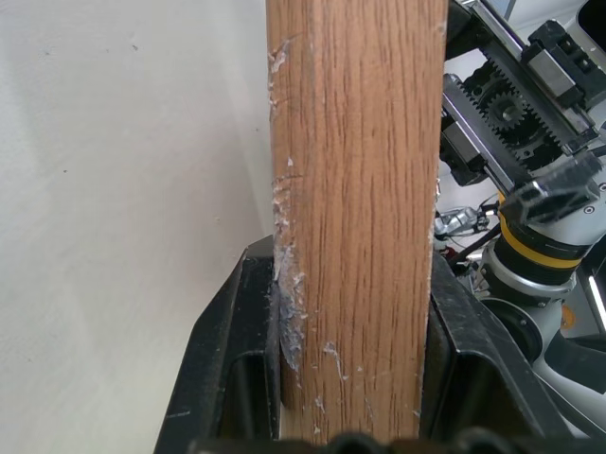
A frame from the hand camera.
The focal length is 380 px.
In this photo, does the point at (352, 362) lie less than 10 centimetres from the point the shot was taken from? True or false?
true
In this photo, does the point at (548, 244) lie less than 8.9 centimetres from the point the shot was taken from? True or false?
false
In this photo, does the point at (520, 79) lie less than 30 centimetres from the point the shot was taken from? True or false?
true
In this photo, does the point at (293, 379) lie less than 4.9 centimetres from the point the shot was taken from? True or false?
false
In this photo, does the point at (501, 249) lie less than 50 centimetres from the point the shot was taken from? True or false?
true
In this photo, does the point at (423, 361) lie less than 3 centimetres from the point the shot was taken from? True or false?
false
